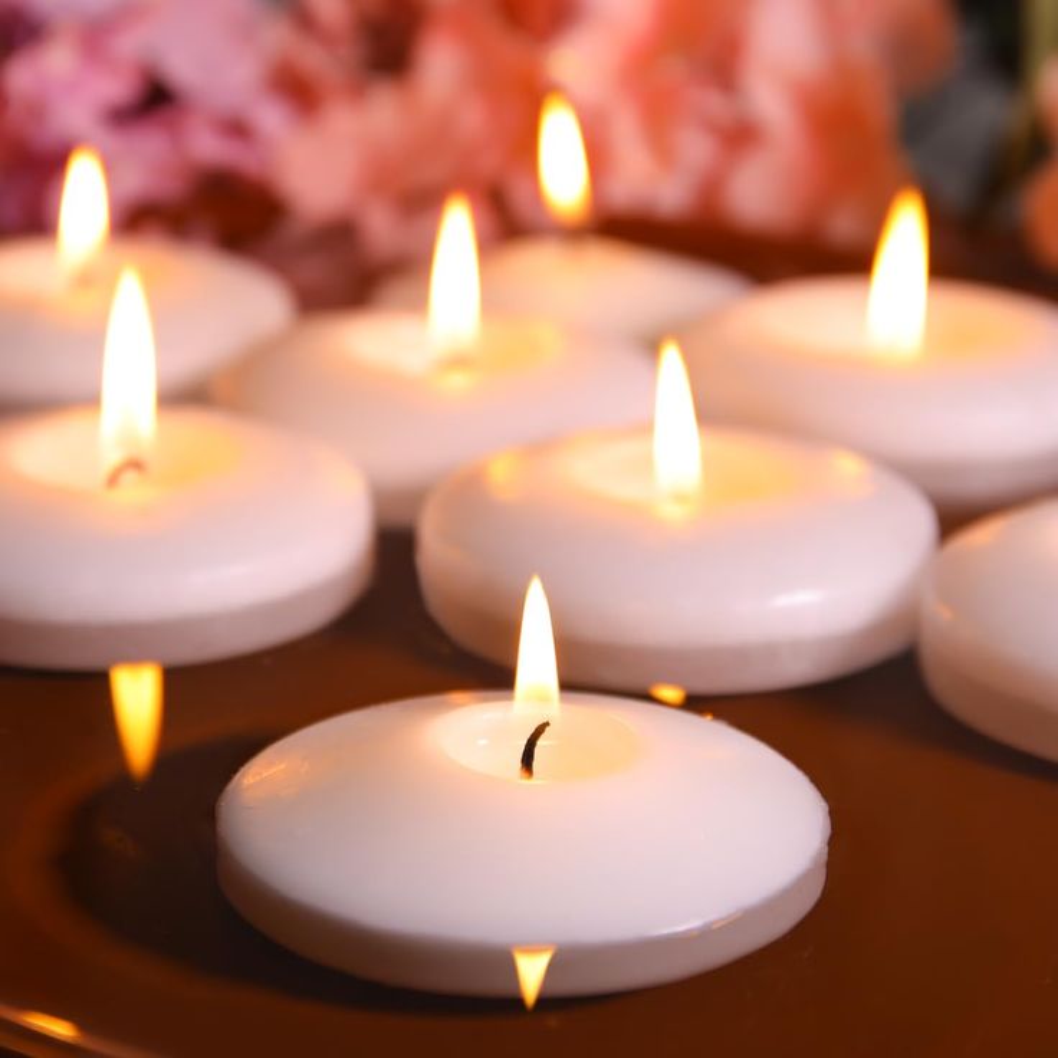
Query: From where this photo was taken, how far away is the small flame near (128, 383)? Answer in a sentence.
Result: Seen from the camera, the small flame near (128, 383) lies at a depth of 29.8 cm.
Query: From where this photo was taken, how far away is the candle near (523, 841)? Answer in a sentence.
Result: Seen from the camera, the candle near (523, 841) lies at a depth of 23.2 cm.
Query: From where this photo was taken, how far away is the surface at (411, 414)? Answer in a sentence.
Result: Seen from the camera, the surface at (411, 414) lies at a depth of 31.6 cm.
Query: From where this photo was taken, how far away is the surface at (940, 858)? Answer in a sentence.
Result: Seen from the camera, the surface at (940, 858) lies at a depth of 25.0 cm.
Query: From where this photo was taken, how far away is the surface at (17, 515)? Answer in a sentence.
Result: Seen from the camera, the surface at (17, 515) lies at a depth of 28.3 cm.
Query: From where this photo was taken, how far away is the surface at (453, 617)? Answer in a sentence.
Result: Seen from the camera, the surface at (453, 617) lies at a depth of 28.7 cm.
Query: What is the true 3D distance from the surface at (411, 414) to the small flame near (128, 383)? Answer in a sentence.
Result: The straight-line distance between the surface at (411, 414) and the small flame near (128, 383) is 3.1 cm.
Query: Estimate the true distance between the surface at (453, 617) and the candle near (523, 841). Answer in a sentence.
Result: The vector from the surface at (453, 617) to the candle near (523, 841) has a length of 5.7 cm.
